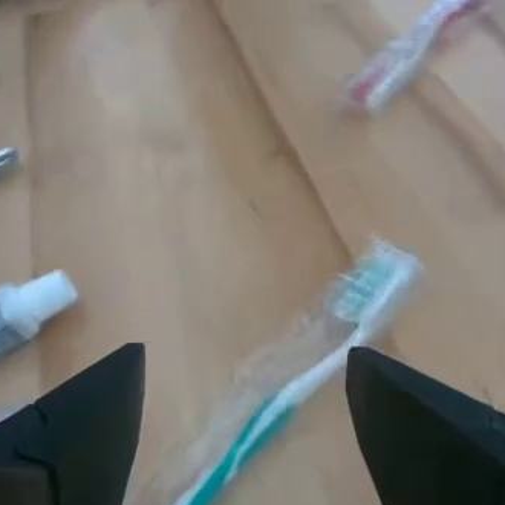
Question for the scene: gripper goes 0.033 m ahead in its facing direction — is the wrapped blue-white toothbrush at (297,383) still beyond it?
yes
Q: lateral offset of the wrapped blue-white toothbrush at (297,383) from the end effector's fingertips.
0.9 in to the right, roughly.
